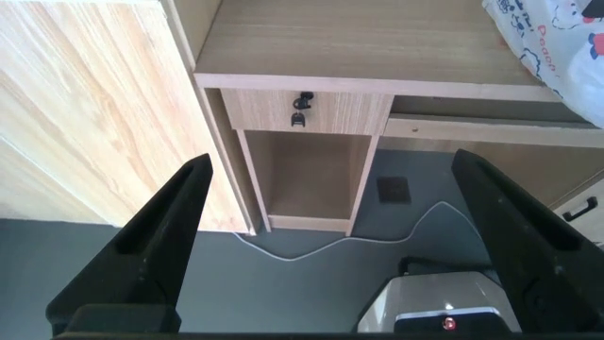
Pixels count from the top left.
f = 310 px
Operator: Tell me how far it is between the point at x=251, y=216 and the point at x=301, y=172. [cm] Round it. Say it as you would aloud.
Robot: twenty-four centimetres
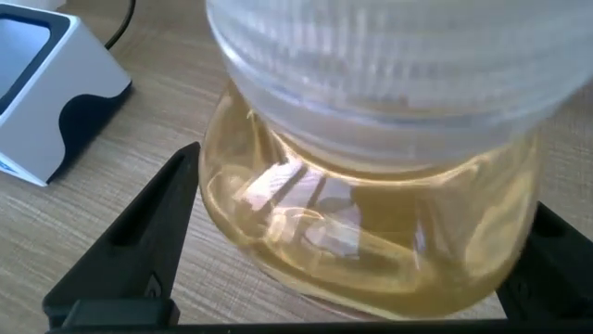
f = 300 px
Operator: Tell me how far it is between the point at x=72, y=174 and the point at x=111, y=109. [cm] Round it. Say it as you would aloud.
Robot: six centimetres
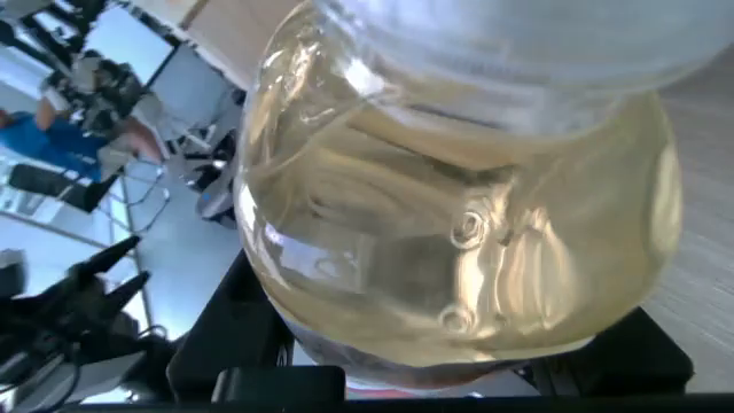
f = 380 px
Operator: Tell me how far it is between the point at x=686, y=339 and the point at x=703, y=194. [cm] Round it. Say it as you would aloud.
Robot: fourteen centimetres
